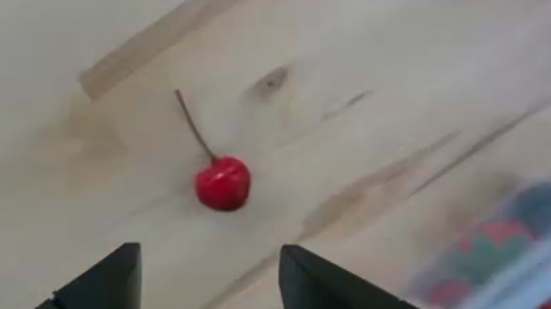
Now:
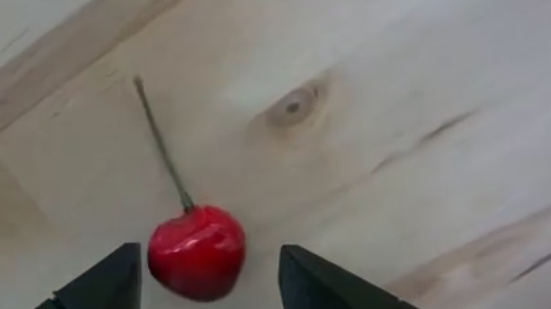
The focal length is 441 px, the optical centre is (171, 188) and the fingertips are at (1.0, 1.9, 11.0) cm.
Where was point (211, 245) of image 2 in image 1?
[229, 179]
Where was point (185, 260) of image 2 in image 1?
[213, 189]
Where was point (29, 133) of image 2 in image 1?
[118, 96]
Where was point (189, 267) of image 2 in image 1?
[216, 192]
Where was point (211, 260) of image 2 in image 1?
[229, 188]
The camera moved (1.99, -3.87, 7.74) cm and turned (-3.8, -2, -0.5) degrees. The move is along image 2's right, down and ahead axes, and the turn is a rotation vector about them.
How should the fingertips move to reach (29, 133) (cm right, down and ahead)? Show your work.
In image 1: (118, 96)
Lens distortion: small
Corrected for the turn = (118, 96) rotated by (3.8, 2, 0.5) degrees = (134, 65)
Shift in x = 134 - 29 = 105 px
Pixels from centre = 134 - 171 = -37 px
Depth = (focal length * move right - pixels from centre * move ahead) / shift = (441 * 1.99 - (-37) * 7.74) / 105 = (877.59 - (-286.38)) / 105 = 1163.97 / 105 = 11.1 cm
Right of the camera = (x - centre x) * depth / focal length = (29 - 171) * 11.1 / 441 = -3.6 cm
Down from the camera = (y - centre y) * depth / focal length = (133 - 188) * 11.1 / 441 = -1.4 cm
Offset = (right, down, depth) - fingertips = (-3.6, -1.4, 11.1) - (1.0, 1.9, 11.0) = (-4.6, -3.3, 0.1) cm
Between the fingers? no
